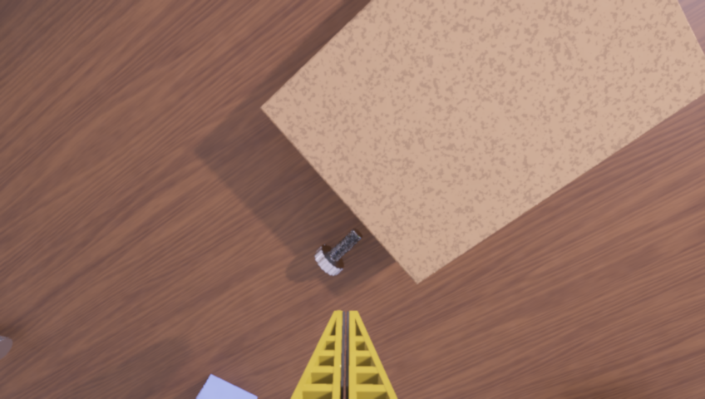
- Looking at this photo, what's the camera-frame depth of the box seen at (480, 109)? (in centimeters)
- 13.8 centimeters.
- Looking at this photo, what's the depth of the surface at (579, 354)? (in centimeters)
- 21.9 centimeters.
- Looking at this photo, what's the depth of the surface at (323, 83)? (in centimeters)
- 13.8 centimeters.
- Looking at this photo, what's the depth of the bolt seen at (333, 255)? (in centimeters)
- 18.8 centimeters.
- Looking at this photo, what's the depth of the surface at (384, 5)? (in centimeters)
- 12.8 centimeters.
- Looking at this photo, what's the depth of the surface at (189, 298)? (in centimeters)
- 21.9 centimeters.
